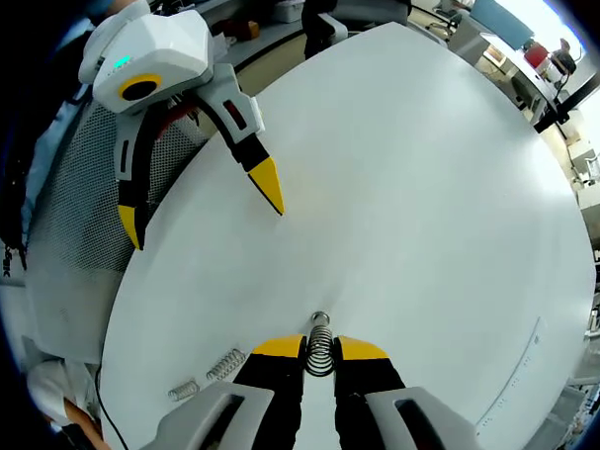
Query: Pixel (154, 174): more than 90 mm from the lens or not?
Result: yep
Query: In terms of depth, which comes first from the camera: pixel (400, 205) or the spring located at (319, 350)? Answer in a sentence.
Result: Between pixel (400, 205) and the spring located at (319, 350), the lens is nearest to the spring located at (319, 350).
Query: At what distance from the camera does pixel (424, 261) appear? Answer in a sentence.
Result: The estimated depth of pixel (424, 261) from the camera is 185 mm.
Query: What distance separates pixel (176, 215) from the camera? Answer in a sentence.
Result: From the look of it, pixel (176, 215) is 205 mm from the camera.
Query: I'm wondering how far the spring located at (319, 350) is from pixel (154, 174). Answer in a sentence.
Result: Pixel (154, 174) and the spring located at (319, 350) are 264 mm apart.
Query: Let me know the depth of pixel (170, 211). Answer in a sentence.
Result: Looking through the camera, pixel (170, 211) is about 206 mm away.
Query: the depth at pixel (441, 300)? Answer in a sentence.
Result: The depth of pixel (441, 300) is 175 mm.
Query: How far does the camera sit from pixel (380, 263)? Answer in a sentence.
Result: In this image, the depth of pixel (380, 263) is roughly 187 mm.
